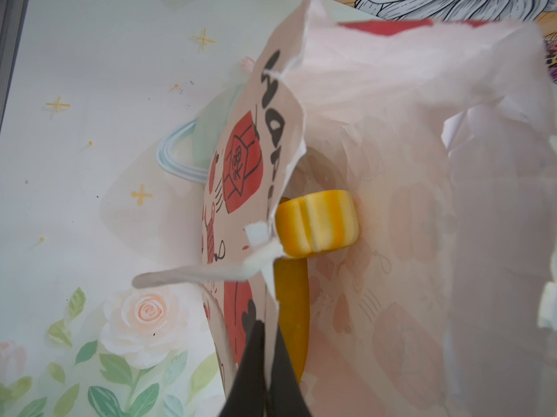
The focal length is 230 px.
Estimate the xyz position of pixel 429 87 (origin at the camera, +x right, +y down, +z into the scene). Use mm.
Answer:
(74, -56, 117)

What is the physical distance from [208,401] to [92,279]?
201 millimetres

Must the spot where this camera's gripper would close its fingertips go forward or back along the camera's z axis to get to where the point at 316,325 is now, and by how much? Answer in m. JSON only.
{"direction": "forward", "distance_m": 0.156}

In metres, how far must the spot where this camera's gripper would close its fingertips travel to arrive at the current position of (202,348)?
0.252

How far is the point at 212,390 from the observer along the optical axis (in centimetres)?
30.1

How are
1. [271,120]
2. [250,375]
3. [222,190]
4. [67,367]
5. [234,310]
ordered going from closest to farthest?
1. [250,375]
2. [271,120]
3. [234,310]
4. [222,190]
5. [67,367]

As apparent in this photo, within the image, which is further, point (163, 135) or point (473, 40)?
point (163, 135)

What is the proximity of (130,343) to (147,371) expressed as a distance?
1.54 inches

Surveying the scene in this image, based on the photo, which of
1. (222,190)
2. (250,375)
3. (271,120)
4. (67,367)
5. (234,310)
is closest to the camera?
(250,375)

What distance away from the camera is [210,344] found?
0.989 feet

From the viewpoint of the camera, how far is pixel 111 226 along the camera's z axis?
0.896 feet

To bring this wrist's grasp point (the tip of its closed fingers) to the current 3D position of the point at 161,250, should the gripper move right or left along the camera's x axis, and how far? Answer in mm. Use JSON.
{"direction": "left", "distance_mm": 143}

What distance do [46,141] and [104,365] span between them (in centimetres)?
25.2

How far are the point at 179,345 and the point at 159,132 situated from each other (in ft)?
0.832

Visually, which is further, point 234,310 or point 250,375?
point 234,310

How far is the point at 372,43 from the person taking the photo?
0.305ft

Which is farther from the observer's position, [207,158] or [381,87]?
[207,158]

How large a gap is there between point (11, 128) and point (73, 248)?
145 millimetres

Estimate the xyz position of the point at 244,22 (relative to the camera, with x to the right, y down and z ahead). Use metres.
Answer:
(-0.050, -0.254, 0.331)

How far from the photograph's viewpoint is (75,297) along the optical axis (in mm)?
260

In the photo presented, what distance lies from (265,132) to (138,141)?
0.849 feet

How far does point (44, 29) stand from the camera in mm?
260

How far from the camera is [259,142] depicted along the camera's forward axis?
10.2 centimetres

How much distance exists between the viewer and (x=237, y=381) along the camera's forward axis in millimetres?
66

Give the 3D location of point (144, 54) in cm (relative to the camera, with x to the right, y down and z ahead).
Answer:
(-17.4, -18.8, 29.1)

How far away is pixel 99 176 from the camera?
0.271 m

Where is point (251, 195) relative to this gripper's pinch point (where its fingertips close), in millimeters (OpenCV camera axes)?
(-8, -53, 7)
